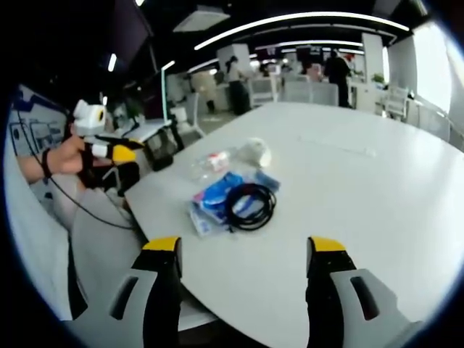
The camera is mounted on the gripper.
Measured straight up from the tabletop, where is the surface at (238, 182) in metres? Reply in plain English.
Its height is 0.031 m.
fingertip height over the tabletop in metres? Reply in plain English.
The tips are 0.139 m up.
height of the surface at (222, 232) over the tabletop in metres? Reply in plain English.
Its height is 0.000 m.
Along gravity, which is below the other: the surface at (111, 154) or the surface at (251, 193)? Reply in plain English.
The surface at (251, 193) is lower.
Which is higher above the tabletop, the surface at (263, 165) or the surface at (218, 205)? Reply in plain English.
It's the surface at (218, 205).
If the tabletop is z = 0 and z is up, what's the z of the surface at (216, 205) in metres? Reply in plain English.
Its height is 0.027 m.
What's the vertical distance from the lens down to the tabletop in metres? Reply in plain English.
The camera is at 0.258 m.
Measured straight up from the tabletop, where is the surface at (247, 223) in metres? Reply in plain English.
Its height is 0.017 m.
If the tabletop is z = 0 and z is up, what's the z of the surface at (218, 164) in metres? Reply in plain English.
Its height is 0.023 m.
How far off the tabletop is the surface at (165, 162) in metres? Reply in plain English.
It's 0.017 m up.
